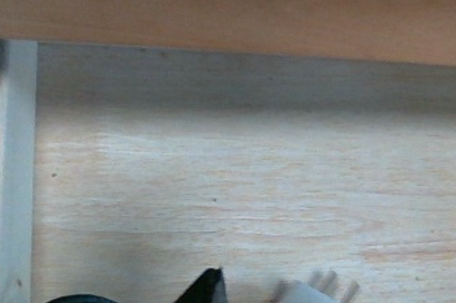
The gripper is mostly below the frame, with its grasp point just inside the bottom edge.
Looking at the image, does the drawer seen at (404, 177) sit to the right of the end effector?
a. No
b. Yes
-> b. Yes
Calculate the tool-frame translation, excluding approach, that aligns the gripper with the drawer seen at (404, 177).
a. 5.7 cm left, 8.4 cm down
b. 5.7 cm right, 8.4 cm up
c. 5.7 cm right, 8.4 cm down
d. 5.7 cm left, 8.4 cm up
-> c. 5.7 cm right, 8.4 cm down
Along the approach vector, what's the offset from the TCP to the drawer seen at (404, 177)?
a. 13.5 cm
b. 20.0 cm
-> b. 20.0 cm
